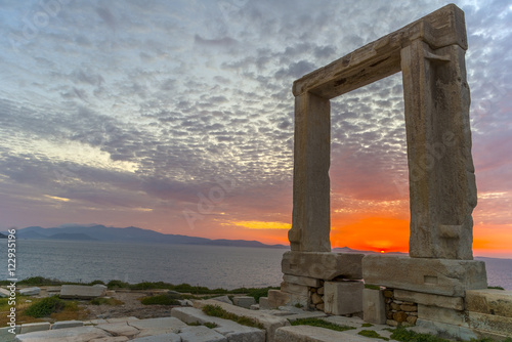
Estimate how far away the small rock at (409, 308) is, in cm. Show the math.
Endpoints: (400, 308), (417, 308)
Actual size ≈ 31.4 cm
Apparent size = 417 - 400 = 17 px
Focal length ≈ 340 px
Depth = focal length * actual size / apparent size = 340 * 31.4 / 17 = 628.0 cm
